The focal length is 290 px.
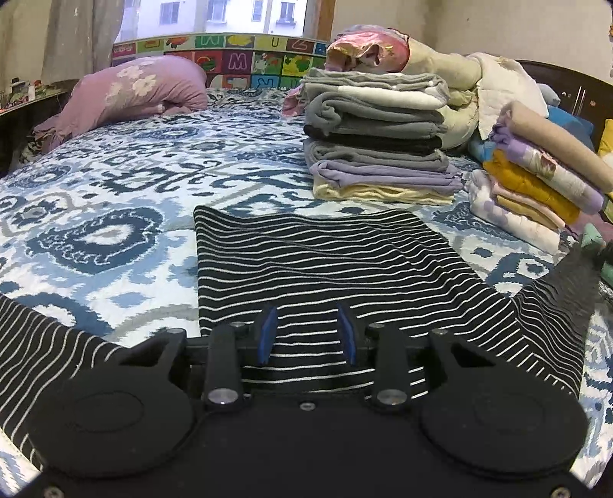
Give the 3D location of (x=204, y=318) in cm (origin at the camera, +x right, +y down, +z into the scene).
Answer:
(-7.9, 5.4, 20.1)

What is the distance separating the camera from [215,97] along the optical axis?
51.09 inches

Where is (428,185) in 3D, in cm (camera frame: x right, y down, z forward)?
(19.7, -10.1, 43.3)

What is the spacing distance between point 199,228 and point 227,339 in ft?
0.69

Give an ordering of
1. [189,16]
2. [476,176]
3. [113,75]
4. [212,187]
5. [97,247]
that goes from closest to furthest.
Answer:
1. [97,247]
2. [212,187]
3. [476,176]
4. [113,75]
5. [189,16]

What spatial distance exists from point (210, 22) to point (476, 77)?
4.549 ft

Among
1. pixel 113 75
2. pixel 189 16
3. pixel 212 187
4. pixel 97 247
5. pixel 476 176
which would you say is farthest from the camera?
pixel 189 16

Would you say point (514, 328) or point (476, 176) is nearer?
point (514, 328)

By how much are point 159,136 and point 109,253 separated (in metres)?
0.58

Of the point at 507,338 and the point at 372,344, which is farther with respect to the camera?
the point at 507,338

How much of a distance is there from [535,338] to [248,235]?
0.31 meters

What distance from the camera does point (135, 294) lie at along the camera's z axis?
21.4cm

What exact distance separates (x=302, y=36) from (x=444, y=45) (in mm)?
896

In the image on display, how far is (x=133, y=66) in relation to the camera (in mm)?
820

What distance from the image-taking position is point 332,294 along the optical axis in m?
0.24

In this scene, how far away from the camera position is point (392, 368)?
0.07 meters

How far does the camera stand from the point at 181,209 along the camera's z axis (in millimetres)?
342

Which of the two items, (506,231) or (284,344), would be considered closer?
(284,344)

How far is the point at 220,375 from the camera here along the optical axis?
67mm

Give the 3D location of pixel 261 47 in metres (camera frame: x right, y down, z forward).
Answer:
(-0.259, -1.089, 1.270)

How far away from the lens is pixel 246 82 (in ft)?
4.58

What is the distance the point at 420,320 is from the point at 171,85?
1119 millimetres

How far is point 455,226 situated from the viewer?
40.5cm
